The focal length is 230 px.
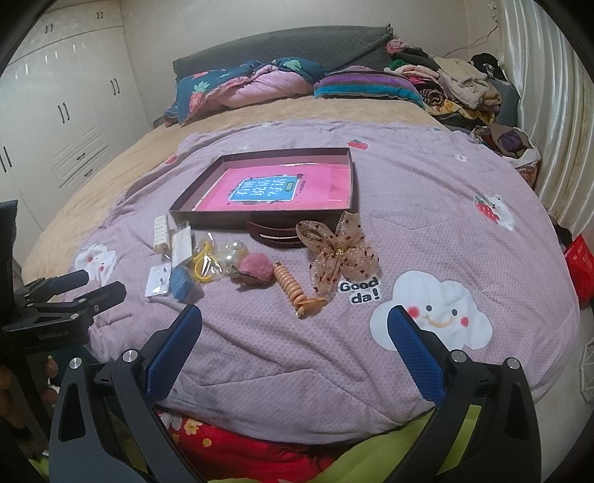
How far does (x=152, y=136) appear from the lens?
4.044 ft

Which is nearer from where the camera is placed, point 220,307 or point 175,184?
point 220,307

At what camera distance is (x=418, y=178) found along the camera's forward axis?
38.2 centimetres

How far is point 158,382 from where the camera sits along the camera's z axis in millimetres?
61

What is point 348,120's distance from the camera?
2.381 feet

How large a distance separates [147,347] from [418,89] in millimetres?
1787

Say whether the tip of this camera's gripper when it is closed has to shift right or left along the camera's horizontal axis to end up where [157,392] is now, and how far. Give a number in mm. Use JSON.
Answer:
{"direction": "left", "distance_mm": 51}

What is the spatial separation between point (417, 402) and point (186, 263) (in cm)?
33.8

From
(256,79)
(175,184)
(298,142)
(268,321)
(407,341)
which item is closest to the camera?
(407,341)

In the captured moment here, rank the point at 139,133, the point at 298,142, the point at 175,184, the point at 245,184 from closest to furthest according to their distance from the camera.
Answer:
the point at 245,184, the point at 175,184, the point at 298,142, the point at 139,133

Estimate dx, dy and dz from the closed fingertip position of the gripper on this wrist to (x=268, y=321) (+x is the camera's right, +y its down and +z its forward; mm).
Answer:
(-29, 45, 101)

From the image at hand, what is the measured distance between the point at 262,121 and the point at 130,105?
94.39 inches

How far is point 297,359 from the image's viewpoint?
20.8 cm

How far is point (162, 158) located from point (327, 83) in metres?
0.95

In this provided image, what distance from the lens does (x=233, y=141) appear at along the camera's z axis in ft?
2.11

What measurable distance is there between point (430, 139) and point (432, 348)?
0.67 m

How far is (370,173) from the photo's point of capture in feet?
1.34

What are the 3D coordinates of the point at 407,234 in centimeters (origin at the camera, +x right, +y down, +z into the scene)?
(15.4, -1.3, 28.6)

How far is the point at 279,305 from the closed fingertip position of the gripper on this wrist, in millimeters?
121

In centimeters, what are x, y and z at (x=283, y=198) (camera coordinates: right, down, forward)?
(-2.1, -7.8, 38.9)

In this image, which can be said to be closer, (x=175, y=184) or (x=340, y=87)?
(x=175, y=184)

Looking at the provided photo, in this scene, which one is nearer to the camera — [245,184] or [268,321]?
[268,321]

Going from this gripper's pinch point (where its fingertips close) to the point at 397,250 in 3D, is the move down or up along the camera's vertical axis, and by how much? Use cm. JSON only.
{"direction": "up", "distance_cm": 2.9}

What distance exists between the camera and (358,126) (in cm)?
63.0

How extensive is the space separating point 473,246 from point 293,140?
0.51m

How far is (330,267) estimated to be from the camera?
0.25 metres

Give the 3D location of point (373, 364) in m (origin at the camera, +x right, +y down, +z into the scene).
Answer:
(0.077, 0.118, 0.191)
